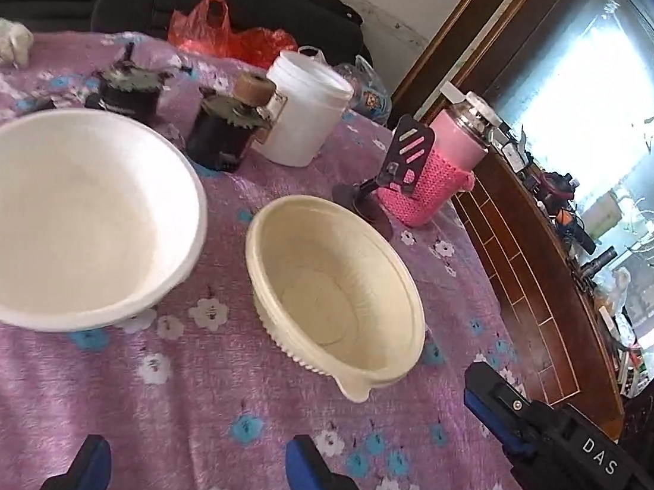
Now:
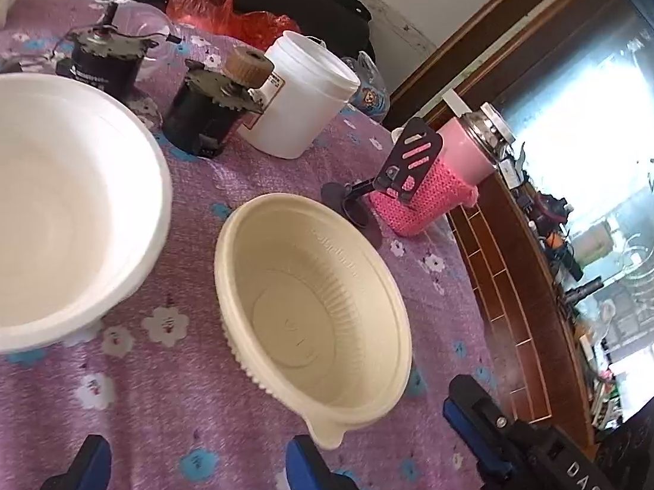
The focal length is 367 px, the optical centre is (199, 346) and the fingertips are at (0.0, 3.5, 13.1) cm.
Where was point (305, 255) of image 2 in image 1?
[322, 247]
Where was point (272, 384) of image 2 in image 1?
[304, 357]
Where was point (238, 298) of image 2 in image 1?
[270, 286]
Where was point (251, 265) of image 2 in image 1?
[277, 260]
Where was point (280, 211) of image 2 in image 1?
[296, 211]
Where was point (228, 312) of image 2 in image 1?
[262, 298]
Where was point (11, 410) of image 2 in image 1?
[84, 386]
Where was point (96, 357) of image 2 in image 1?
[153, 340]
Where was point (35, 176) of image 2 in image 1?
[85, 195]
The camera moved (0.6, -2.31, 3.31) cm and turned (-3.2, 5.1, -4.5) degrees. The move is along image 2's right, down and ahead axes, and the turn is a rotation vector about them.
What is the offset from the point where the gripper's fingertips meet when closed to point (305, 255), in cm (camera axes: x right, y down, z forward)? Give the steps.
In image 1: (322, 247)
Lens distortion: too large to triangulate
Depth ~ 24.6 cm
Right of the camera ~ 7.5 cm
Down from the camera ~ -6.5 cm
From the fingertips = (right, down, depth) - fingertips = (7.5, -6.5, 24.6) - (0.0, 3.5, 13.1) = (7.5, -10.0, 11.5) cm
Between the fingers? no
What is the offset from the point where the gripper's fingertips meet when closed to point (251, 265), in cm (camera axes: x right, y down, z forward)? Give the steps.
In image 1: (277, 260)
Lens distortion: too large to triangulate
Depth ~ 23.1 cm
Right of the camera ~ 3.4 cm
Down from the camera ~ -5.2 cm
From the fingertips = (right, down, depth) - fingertips = (3.4, -5.2, 23.1) - (0.0, 3.5, 13.1) = (3.4, -8.7, 10.0) cm
Between the fingers? no
